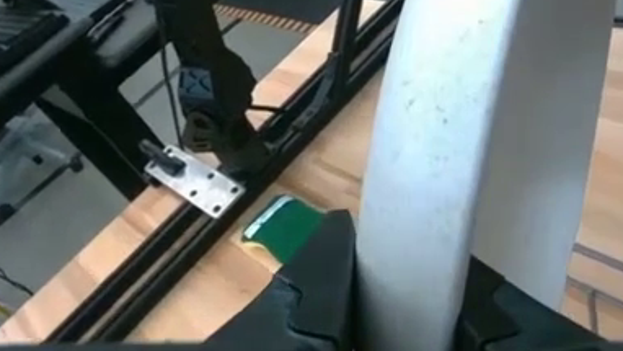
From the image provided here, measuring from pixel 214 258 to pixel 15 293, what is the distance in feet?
2.775

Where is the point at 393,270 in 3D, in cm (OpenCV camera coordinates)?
(1.1, 1.3, 7.3)

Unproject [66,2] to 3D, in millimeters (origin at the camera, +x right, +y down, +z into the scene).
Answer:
(-513, -362, 1091)

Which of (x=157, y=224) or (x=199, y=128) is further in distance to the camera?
(x=157, y=224)

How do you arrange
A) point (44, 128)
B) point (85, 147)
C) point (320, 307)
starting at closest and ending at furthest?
point (320, 307)
point (85, 147)
point (44, 128)

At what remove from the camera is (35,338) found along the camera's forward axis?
62.0 cm

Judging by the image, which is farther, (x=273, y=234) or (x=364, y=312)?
(x=273, y=234)

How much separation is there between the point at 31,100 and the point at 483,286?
3.000 ft

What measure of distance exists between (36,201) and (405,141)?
103.17 inches

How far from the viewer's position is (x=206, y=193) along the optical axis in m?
0.641

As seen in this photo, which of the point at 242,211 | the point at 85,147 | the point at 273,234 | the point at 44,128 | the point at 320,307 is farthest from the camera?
the point at 44,128

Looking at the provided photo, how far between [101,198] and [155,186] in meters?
1.619

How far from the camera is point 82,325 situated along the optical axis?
58.6 centimetres

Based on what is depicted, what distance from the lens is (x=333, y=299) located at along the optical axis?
6.9 cm

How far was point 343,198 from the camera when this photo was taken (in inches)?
22.87

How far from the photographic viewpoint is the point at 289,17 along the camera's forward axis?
2663 mm

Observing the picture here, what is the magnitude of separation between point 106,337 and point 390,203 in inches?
22.21

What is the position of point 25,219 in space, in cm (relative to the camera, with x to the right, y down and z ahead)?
(-123.7, 18.8, 232.4)

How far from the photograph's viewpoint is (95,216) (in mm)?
2137

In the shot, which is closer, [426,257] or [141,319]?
[426,257]

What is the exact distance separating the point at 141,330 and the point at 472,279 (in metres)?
0.553

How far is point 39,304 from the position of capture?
0.658 meters

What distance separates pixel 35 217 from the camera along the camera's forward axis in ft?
7.563
